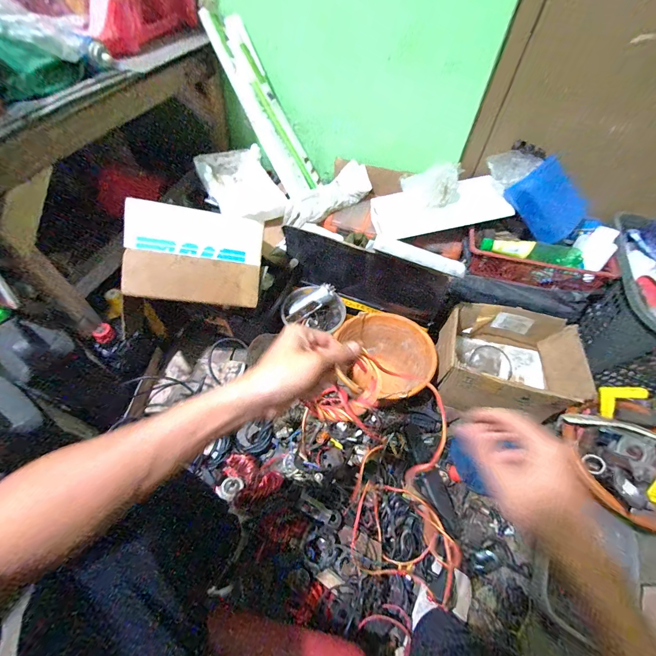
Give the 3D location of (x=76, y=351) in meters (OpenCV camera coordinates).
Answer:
(-0.563, 0.054, 0.696)

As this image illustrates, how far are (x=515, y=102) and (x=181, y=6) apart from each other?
0.802 metres

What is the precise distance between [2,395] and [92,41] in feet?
2.242

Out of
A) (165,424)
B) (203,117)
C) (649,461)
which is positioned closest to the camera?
(165,424)

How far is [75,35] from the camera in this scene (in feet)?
1.705

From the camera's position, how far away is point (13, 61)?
0.505 m

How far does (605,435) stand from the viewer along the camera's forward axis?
2.187ft

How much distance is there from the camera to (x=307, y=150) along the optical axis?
0.947 m

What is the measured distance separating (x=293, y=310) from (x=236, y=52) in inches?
24.54

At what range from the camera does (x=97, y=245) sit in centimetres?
73.8

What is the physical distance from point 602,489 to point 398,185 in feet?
2.735

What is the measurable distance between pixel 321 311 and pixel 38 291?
0.637m

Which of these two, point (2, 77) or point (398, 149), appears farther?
point (398, 149)

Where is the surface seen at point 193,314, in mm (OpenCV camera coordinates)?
(-397, -39, 916)

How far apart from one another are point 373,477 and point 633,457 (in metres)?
0.530

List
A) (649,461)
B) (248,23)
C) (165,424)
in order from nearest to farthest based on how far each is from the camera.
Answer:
(165,424)
(649,461)
(248,23)

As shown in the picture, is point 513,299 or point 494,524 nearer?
point 494,524

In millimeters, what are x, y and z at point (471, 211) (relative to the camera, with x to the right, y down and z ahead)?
(367, -296, 793)

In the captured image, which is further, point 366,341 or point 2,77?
point 366,341

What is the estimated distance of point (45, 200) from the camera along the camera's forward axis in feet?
1.894

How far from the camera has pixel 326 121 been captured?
2.946 feet

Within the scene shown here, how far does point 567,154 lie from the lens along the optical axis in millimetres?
812

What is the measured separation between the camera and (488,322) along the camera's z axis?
2.737ft
